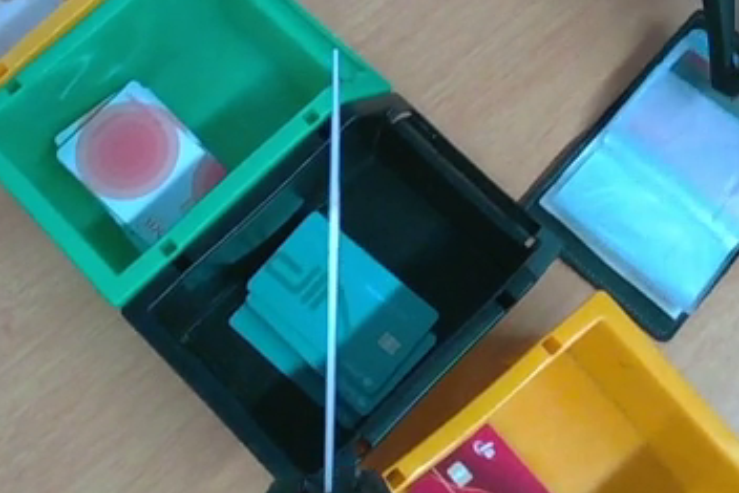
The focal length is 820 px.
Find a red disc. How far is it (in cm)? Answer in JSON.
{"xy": [129, 141], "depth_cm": 42.6}
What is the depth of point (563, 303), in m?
0.440
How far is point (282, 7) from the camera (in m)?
0.446
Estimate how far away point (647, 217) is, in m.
0.443
